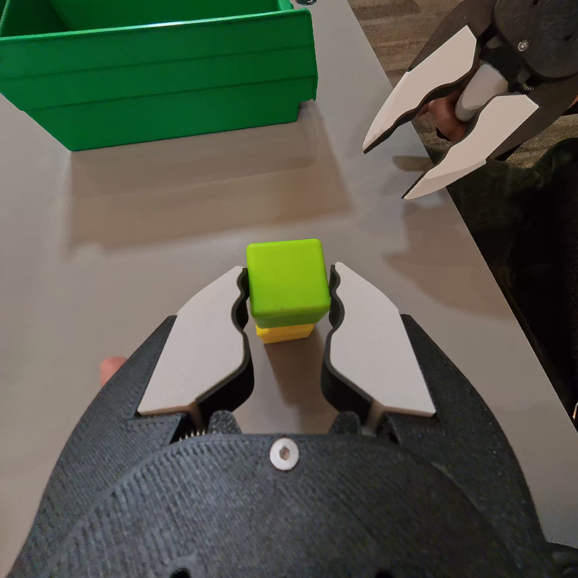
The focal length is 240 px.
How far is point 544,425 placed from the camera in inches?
7.52

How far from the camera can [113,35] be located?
188mm

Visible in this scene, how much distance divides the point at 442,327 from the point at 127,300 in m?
0.285

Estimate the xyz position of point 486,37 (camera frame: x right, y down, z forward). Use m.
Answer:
(0.139, -0.177, 0.171)

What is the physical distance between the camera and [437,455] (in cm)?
5.3

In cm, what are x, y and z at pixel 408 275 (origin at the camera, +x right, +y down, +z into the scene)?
(11.4, -1.3, 23.2)

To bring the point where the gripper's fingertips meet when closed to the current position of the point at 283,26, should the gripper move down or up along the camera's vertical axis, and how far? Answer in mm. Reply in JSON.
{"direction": "up", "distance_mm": 210}

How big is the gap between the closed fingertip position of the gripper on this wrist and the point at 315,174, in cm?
17.6

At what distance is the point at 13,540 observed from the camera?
0.165 meters

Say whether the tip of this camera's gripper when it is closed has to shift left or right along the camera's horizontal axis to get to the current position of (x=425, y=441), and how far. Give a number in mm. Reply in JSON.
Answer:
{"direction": "right", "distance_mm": 33}

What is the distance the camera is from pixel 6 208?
0.252 m

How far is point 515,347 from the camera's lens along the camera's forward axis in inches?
8.28

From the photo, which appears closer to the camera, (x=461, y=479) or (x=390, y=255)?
(x=461, y=479)

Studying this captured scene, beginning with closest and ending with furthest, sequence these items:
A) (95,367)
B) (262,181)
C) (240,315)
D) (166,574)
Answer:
(166,574)
(240,315)
(95,367)
(262,181)

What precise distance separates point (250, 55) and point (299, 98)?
0.068 meters

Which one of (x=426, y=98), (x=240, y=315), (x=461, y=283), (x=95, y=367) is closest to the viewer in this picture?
(x=240, y=315)

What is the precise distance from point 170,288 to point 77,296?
83 mm

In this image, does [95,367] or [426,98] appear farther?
[95,367]

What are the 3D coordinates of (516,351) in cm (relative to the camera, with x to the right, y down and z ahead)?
(19.6, 5.4, 20.9)

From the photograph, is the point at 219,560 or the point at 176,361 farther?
the point at 176,361

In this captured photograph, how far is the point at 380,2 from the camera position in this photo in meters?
1.629

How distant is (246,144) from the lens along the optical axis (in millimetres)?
285

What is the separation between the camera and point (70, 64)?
0.655 ft

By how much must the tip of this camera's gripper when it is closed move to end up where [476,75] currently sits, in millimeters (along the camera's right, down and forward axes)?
(144, -153, 40)

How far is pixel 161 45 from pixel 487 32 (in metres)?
0.245

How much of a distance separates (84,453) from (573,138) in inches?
19.97

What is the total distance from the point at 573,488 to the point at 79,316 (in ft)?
1.361
